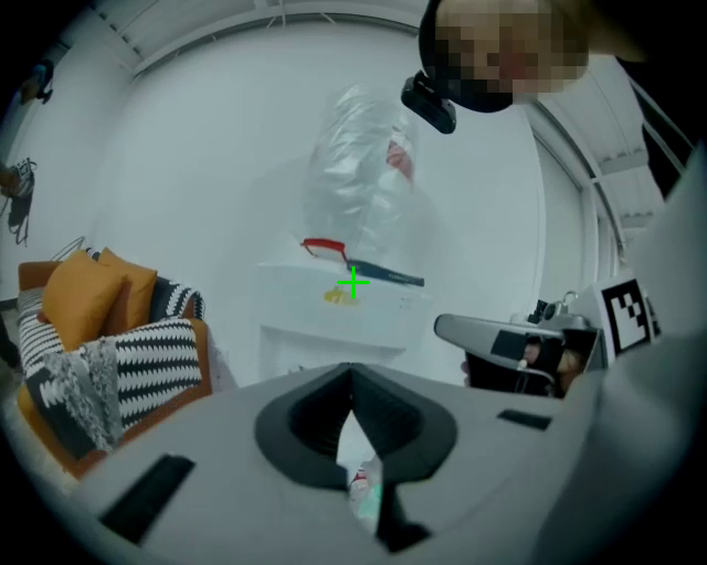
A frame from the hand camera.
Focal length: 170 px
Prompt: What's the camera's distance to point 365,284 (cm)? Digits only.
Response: 26.5

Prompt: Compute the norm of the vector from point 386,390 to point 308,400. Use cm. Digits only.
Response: 3.7

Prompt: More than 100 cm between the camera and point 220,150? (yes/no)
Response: no

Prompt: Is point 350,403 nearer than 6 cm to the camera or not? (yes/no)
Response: no

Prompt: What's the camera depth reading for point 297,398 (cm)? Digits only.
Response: 6.3

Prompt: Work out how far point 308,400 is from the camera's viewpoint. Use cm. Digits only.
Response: 6.8

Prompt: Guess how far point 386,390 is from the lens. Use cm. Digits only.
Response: 7.2

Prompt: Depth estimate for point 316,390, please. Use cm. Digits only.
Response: 7.3

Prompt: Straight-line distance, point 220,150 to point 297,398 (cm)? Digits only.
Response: 82.8

